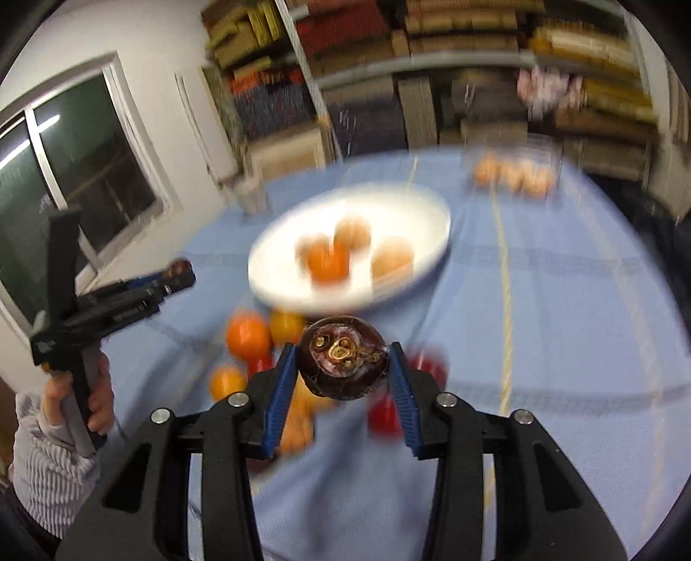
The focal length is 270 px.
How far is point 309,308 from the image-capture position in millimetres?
241

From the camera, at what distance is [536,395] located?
14.7 cm

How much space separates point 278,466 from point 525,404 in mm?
190

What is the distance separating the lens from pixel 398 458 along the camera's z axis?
0.152 metres

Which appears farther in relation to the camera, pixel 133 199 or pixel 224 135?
pixel 224 135

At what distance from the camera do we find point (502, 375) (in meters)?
0.170

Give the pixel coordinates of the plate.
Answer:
[405, 207]

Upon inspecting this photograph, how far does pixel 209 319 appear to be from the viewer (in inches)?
13.07

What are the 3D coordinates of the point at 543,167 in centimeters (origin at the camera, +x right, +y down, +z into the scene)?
(32.3, -18.7, 30.3)

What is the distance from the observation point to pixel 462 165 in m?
0.481

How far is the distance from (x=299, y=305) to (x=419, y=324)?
0.367 ft

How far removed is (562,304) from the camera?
189mm

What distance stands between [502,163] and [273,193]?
1.819ft

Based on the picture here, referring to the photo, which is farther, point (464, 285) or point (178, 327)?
point (178, 327)

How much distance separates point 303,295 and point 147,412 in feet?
0.827

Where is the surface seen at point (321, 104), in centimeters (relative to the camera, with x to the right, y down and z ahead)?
(-10.7, -99.2, 121.7)

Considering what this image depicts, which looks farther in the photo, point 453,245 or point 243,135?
point 243,135

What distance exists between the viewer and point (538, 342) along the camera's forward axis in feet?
0.577
